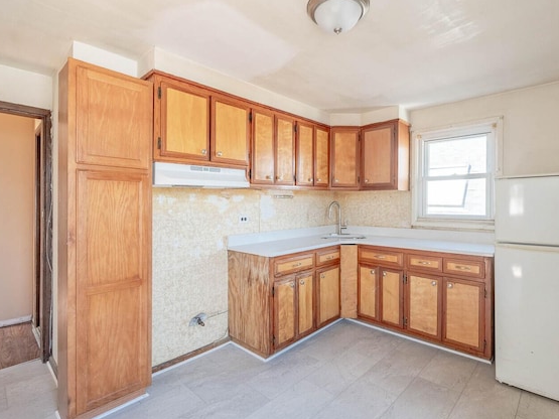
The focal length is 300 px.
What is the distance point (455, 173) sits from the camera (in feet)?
10.8

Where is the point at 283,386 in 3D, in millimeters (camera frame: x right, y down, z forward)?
(37, 1365, 2271)

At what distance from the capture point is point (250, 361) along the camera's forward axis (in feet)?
8.68

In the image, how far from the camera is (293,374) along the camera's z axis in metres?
2.43

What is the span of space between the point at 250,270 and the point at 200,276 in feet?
1.52

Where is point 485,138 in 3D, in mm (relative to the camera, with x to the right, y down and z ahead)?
(2211, -756, 3078)

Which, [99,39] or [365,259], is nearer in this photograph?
[99,39]

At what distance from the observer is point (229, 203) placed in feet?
9.94

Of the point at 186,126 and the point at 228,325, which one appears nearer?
the point at 186,126

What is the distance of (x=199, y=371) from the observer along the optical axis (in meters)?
2.52

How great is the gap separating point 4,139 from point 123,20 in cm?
283

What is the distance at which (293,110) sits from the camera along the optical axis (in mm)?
3315

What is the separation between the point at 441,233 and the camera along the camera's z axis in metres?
3.34

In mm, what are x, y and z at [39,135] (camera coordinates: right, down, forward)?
(-2524, -780, 3278)

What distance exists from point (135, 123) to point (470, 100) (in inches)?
130

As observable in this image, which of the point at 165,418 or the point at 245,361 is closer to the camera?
the point at 165,418

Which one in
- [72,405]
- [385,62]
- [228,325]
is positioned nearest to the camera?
[72,405]

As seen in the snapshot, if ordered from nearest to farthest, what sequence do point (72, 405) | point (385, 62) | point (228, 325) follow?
point (72, 405) → point (385, 62) → point (228, 325)

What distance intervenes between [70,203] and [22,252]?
2662 millimetres

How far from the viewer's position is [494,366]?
2477 mm

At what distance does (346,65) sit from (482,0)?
1011 millimetres

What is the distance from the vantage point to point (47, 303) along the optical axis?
2.75 m

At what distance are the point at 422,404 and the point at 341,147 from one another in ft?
9.01
